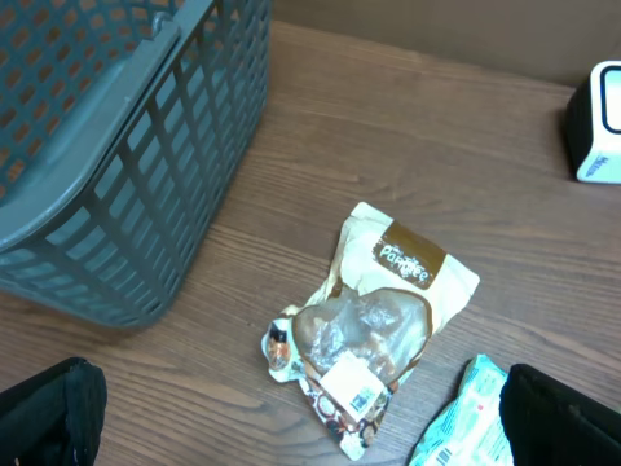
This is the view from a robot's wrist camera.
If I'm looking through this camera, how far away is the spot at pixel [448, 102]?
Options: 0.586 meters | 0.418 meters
0.586 meters
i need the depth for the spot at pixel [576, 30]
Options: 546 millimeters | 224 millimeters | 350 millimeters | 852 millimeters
546 millimeters
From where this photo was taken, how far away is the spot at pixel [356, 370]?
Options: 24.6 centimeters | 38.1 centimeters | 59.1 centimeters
38.1 centimeters
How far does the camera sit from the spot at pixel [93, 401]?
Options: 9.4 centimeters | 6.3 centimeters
9.4 centimeters
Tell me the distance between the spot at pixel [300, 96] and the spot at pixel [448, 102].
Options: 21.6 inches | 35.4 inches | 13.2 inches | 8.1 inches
8.1 inches
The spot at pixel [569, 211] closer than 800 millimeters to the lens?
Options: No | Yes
Yes
